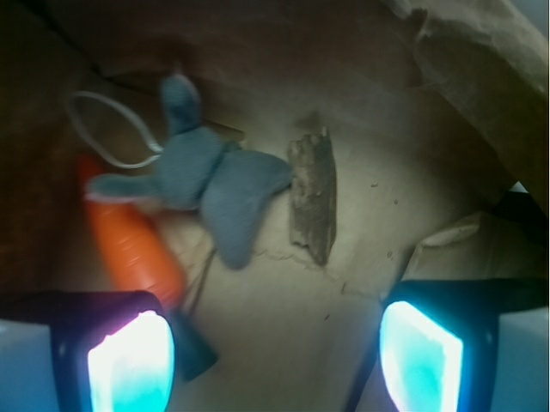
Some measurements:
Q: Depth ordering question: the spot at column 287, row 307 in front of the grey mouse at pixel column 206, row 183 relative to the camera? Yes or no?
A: no
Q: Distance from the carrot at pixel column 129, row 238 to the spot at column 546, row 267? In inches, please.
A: 8.3
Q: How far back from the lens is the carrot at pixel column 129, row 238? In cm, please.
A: 13.0
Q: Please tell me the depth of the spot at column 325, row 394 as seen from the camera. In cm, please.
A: 15.0
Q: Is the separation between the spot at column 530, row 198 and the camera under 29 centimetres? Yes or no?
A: yes
